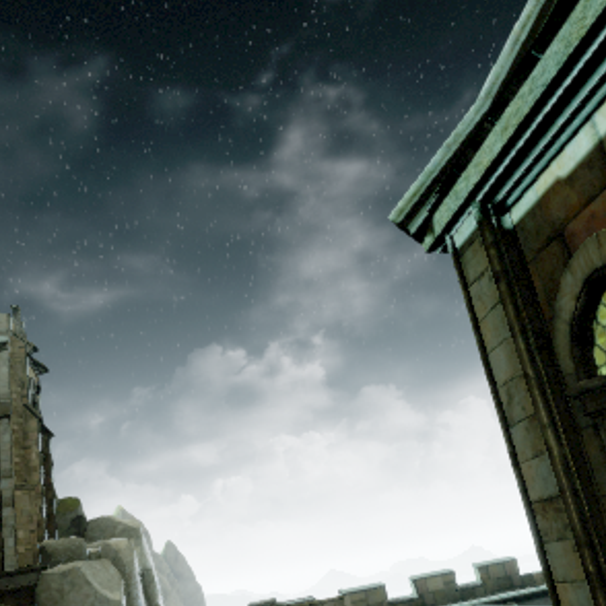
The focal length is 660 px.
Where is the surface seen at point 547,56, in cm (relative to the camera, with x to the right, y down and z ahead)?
(147, -146, 414)

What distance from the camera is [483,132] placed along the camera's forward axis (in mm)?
4855

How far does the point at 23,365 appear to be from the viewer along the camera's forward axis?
1651 inches

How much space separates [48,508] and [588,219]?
44725mm

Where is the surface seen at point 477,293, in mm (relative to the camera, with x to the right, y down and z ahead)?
(1395, -52, 5338)

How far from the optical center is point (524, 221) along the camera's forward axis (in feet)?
16.1

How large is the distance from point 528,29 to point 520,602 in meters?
30.0

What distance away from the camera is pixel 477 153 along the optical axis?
197 inches

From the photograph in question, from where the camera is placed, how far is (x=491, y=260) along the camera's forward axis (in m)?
5.03

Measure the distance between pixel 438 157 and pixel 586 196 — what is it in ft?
5.83

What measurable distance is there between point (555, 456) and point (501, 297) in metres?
1.21

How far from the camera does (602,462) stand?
4.22 metres

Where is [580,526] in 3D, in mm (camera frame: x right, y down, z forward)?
(1818, 1479, 4246)

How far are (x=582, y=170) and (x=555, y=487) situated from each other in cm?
211

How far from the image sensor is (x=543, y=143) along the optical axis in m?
4.50

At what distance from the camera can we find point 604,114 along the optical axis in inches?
160

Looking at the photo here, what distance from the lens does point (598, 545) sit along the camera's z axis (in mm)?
4187
